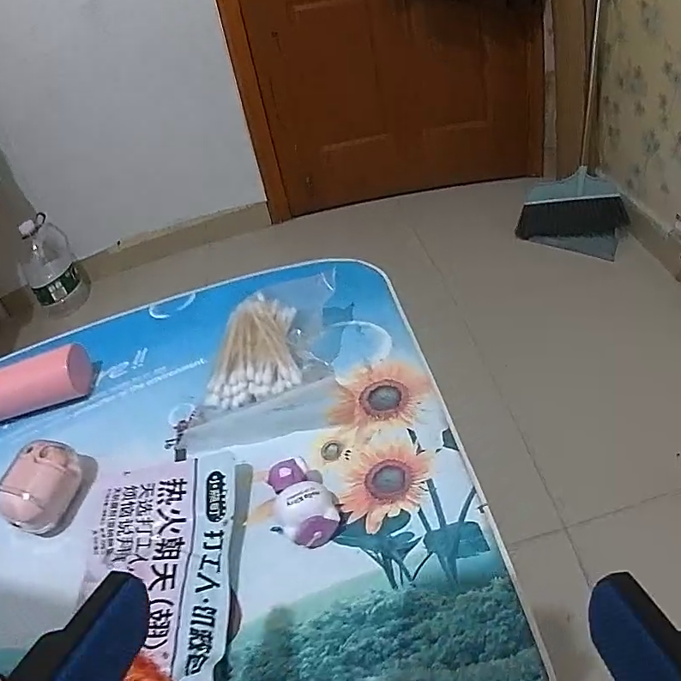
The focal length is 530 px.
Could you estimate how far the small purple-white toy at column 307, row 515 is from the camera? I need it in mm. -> About 191 millimeters from the camera.
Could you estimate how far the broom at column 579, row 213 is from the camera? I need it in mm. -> About 1202 millimeters from the camera.
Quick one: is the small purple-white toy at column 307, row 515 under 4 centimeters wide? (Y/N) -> Y.
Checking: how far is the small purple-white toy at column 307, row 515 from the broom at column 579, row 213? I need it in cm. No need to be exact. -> Roughly 129 centimeters in a straight line.
